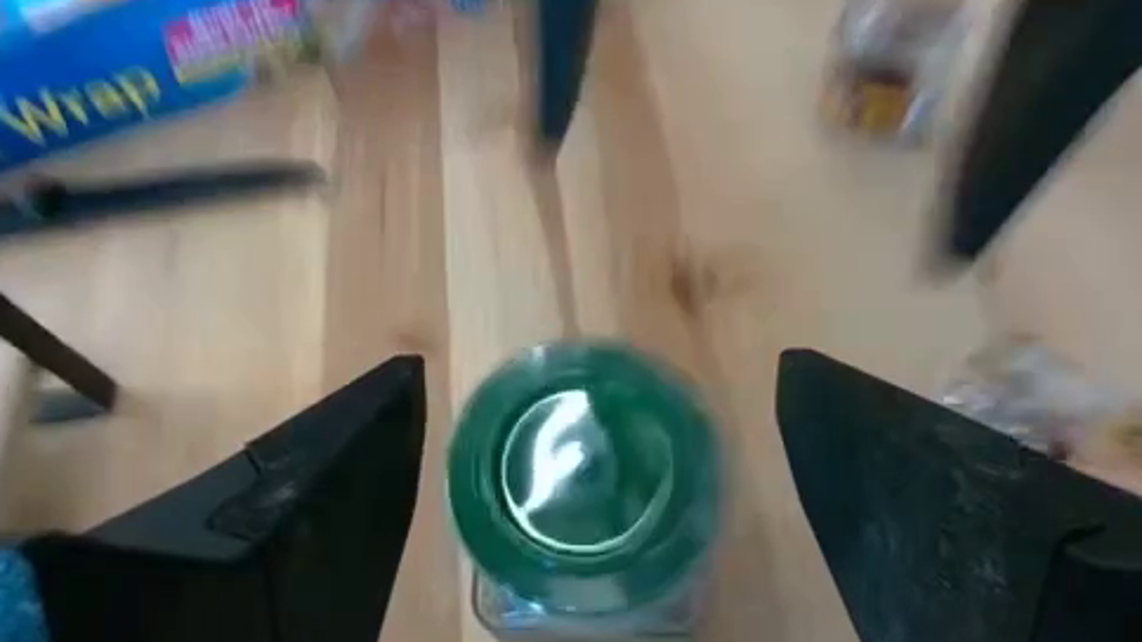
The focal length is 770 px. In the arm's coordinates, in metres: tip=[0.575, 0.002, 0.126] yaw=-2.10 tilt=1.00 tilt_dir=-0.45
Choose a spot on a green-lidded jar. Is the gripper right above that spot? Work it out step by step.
Green-lidded jar: pixel (583, 470)
Going straight down, the gripper lands at: (602, 434)
Offset right in the picture ≈ -0.004 m
Offset up in the picture ≈ -0.006 m
Picture right, in the arm's axes = (cos(yaw), sin(yaw)) = (cos(-2.10), sin(-2.10)) = (-0.505, -0.863)
Picture up, in the arm's axes = (-sin(yaw), cos(yaw)) = (0.863, -0.505)
Move = offset right × picture right + offset up × picture up = -0.004 × (-0.505, -0.863) + (-0.006) × (0.863, -0.505) = (-0.003, 0.006) m
Goal = tip + move = (0.575, 0.002) + (-0.003, 0.006) = (0.572, 0.008) m
Length of the move = √((-0.003)² + 0.006²) = 0.007 m
Lined up (within 0.02 m)? 0.007 < 0.02, so yes
